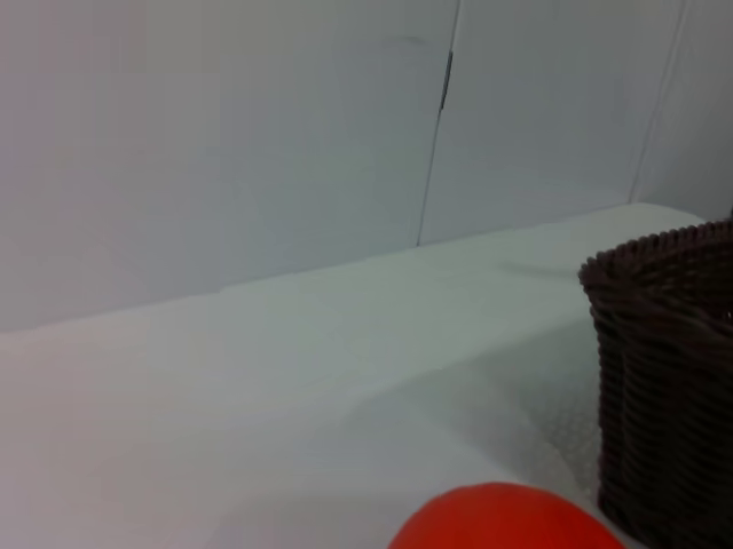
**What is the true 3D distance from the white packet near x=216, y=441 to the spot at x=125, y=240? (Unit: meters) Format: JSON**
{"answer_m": null}

**does the camera sit more than 0.3 m from the pale wall near x=285, y=137
Format: JSON**
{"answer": true}

